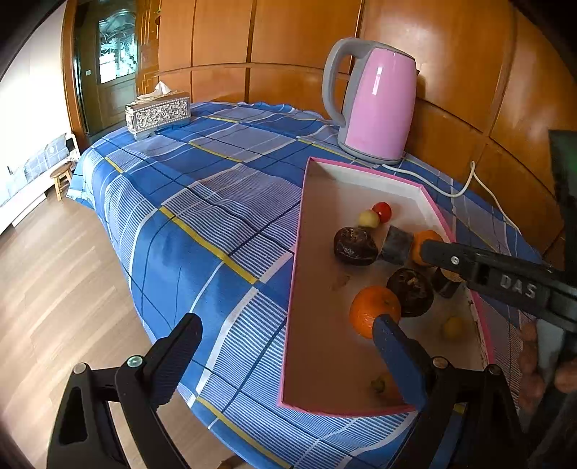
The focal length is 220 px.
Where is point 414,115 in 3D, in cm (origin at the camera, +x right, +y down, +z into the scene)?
(33.1, -35.1, 42.1)

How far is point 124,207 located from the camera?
25.7 centimetres

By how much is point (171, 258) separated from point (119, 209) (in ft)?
0.517

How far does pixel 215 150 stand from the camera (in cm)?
37.2

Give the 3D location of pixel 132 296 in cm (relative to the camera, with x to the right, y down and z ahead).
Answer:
(-22.4, 6.6, 26.2)

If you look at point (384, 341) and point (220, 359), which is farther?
point (220, 359)

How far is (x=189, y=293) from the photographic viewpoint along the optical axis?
0.193m

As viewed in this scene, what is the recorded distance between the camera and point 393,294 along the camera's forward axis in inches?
5.91

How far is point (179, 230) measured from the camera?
0.222 metres

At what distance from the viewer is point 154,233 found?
22.4 cm

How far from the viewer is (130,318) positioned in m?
0.650

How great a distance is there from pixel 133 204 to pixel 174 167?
10.2 centimetres

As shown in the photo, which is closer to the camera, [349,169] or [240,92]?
[349,169]

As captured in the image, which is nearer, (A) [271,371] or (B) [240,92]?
(A) [271,371]

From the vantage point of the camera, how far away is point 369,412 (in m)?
0.098

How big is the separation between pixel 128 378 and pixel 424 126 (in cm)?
66.2

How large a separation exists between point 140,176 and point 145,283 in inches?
7.44

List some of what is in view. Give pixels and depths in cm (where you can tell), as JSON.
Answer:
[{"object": "shallow pink-rimmed cardboard tray", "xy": [294, 289]}, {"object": "blue plaid-covered table", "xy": [202, 216], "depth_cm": 23.7}, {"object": "small red tomato", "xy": [382, 210], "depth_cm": 24.4}]
